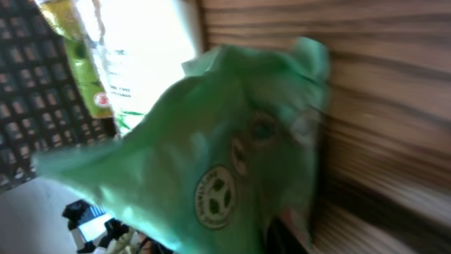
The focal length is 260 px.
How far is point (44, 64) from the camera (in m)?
0.417
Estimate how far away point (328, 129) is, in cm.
8.5
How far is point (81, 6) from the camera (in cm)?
16.3
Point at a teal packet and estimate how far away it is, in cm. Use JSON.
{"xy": [209, 168], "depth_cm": 7.2}
